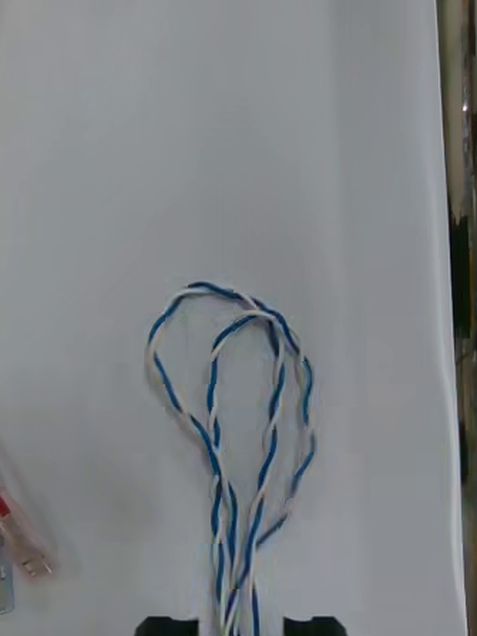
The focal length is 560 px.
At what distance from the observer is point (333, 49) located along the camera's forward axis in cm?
12.5

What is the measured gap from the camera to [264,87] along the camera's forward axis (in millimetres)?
123

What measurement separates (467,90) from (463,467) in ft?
0.279

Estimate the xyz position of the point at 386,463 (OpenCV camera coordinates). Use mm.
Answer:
(35, 34, 129)

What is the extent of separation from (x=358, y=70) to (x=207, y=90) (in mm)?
33

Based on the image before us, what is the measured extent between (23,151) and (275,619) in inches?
4.63

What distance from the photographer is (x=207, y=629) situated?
12.5 centimetres

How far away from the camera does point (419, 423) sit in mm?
130

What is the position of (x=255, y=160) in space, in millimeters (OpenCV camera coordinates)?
(4, -34, 123)

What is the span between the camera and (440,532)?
13.1cm

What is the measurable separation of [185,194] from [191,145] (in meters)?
0.010

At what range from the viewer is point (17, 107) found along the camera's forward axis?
116mm

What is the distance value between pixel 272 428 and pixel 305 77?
7.7cm

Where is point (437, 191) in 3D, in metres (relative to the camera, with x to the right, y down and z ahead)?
(0.045, -0.028, 0.129)

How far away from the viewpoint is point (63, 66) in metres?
0.117

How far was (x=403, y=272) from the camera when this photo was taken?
5.06 inches

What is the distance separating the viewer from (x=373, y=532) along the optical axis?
0.424ft

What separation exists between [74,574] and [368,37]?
0.440ft
